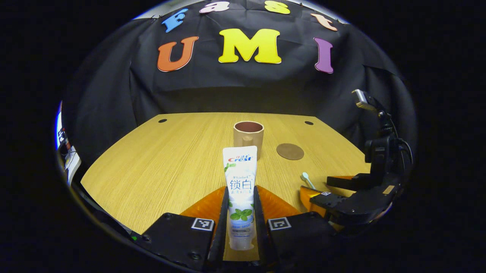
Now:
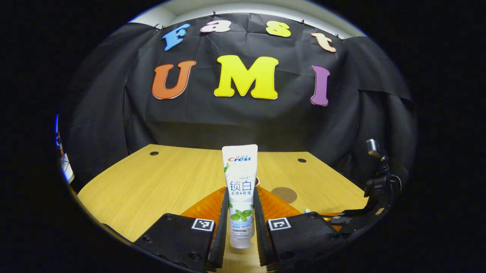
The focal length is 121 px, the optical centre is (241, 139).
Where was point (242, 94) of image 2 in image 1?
[246, 59]
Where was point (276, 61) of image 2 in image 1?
[278, 32]
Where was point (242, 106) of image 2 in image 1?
[246, 70]
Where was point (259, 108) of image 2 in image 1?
[264, 71]
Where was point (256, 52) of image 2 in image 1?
[257, 25]
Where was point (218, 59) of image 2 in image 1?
[221, 32]
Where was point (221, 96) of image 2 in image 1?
[225, 62]
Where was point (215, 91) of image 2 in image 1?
[219, 58]
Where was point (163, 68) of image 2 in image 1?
[166, 46]
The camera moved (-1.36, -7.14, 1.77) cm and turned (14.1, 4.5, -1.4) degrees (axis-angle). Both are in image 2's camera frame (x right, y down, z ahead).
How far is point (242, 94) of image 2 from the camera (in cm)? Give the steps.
Same point in image 1: (246, 59)
Lens distortion: too large to triangulate
Depth by eye: about 60.9 cm
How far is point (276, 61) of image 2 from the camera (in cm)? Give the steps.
Same point in image 1: (278, 32)
Lens distortion: too large to triangulate
Depth by eye: about 55.1 cm
